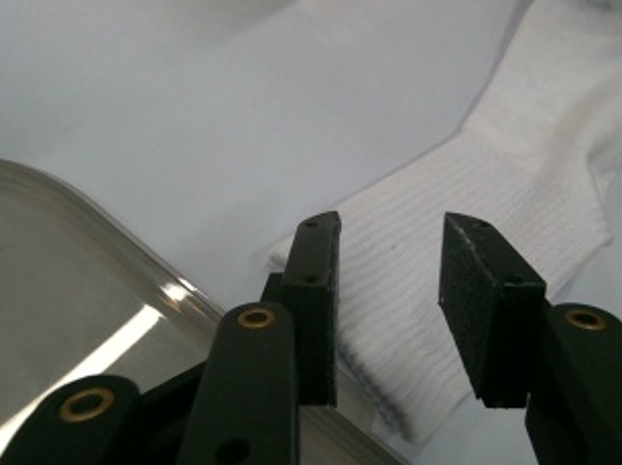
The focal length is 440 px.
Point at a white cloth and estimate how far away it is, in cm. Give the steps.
Location: (519, 173)
Edges: (453, 137), (585, 258)
Size in the image = √((585 - 453)² + (258 - 137)²) = 179 px
True size ≈ 6.7 cm
Distance from the camera = focal length × true size / size in the image = 440 × 6.7 / 179 = 16.5 cm
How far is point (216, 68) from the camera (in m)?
0.160
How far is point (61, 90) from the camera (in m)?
0.140
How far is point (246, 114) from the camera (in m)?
0.155
